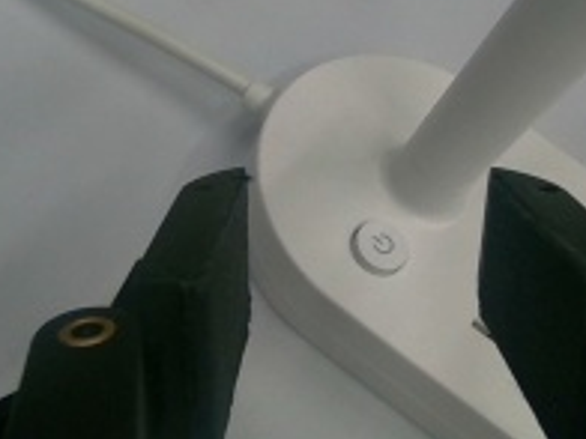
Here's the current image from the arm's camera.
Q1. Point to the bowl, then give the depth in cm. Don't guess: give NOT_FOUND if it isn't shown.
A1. NOT_FOUND

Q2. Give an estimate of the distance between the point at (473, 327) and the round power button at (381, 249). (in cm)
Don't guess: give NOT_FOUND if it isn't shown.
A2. 3.3cm.

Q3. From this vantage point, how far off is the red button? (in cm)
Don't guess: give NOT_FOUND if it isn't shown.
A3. NOT_FOUND

